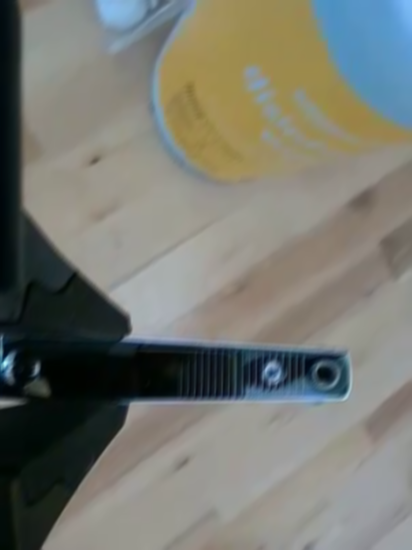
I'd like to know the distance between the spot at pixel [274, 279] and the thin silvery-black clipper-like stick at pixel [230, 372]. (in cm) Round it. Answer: Roughly 25 centimeters
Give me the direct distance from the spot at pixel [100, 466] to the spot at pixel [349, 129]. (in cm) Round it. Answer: Roughly 28 centimeters
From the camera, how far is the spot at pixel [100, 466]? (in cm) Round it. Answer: Roughly 32 centimeters
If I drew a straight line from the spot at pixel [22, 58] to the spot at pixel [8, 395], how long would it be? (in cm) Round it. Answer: Roughly 25 centimeters
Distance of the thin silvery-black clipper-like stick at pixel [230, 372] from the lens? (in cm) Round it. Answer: Roughly 10 centimeters
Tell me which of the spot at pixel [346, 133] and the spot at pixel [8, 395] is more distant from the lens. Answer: The spot at pixel [346, 133]
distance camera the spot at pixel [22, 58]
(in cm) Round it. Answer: Roughly 28 centimeters
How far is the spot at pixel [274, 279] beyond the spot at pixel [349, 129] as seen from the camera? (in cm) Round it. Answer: Roughly 18 centimeters
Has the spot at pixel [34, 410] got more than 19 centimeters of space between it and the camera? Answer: No
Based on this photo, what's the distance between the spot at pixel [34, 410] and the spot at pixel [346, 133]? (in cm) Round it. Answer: Roughly 14 centimeters
